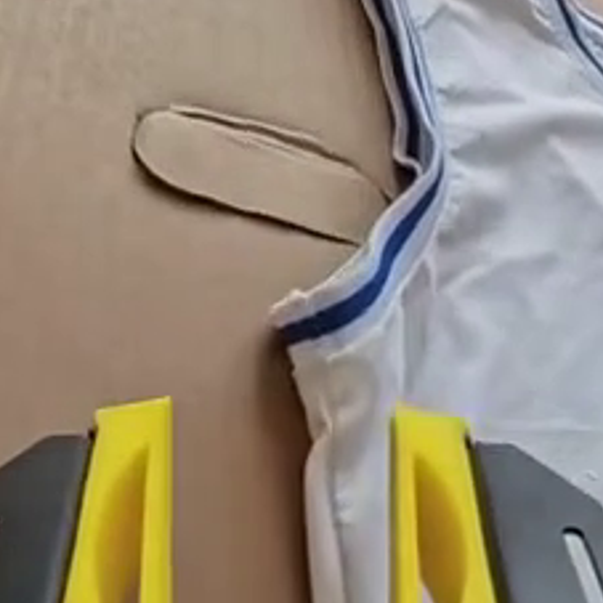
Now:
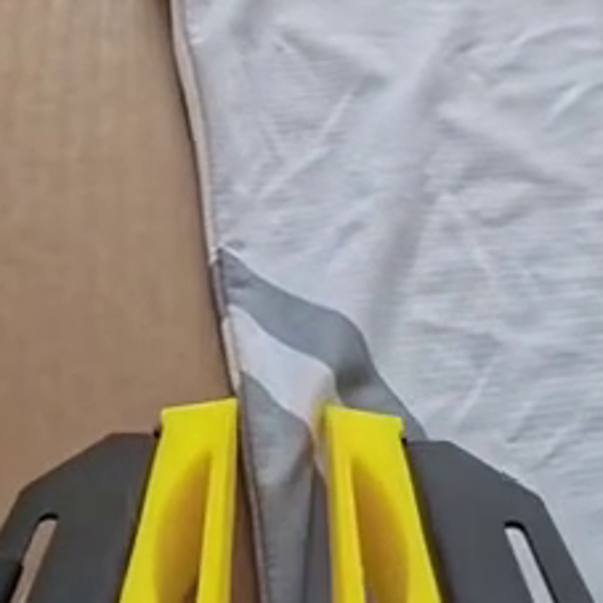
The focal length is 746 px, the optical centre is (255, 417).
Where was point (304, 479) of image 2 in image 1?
out of view
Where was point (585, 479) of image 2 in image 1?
out of view
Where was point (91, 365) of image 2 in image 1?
out of view
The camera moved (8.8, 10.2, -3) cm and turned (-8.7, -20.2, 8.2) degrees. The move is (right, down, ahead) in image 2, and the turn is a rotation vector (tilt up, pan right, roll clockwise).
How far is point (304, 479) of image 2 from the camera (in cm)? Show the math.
Match in image 1: out of view, so can't triangulate
Estimated depth: about 18.7 cm
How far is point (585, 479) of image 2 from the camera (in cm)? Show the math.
Match in image 1: out of view, so can't triangulate
Estimated depth: about 18.9 cm
